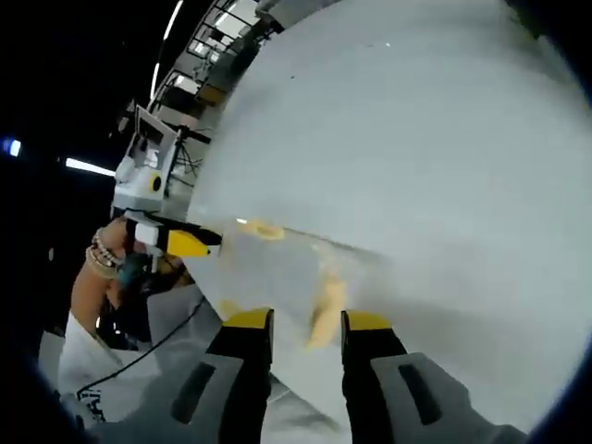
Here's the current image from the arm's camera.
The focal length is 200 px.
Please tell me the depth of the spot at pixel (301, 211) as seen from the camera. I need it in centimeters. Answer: about 27.2cm
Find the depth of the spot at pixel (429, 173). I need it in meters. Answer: about 0.163m
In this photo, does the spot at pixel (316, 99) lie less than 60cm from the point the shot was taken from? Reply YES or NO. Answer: YES
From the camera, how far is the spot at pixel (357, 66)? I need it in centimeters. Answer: about 25.4cm
